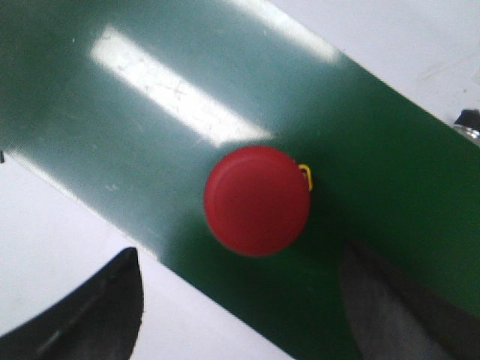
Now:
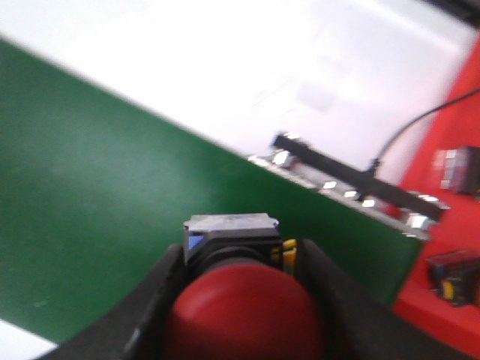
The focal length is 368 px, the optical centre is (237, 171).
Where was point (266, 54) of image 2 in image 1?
[451, 26]
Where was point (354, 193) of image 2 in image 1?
out of view
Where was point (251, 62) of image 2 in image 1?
[432, 32]
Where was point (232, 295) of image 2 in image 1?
moved
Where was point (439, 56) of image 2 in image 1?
out of view
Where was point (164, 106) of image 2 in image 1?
hidden
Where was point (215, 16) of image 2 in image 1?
out of view
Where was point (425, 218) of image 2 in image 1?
out of view
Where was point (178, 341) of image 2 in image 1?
on the gripper
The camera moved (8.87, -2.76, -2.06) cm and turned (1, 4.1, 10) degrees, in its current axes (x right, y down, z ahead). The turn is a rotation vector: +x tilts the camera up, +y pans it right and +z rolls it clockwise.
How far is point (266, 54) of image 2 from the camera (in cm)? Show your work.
Match in image 1: (451, 26)
Lens distortion: small
Without the rotation = (451, 26) rotated by (-1, -4.1, -10) degrees = (390, 7)
Disparity in x = 390 - 266 = 124 px
Pixels from centre = 390 - 237 = 153 px
Depth = (focal length * move right - pixels from centre * move ahead) / disparity = (368 * 8.87 - 153 * (-2.06)) / 124 = (3264.16 - (-315.18)) / 124 = 3579.34 / 124 = 28.9 cm
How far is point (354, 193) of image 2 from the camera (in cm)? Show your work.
Match in image 1: out of view, so can't triangulate
Estimated depth ~ 23.0 cm
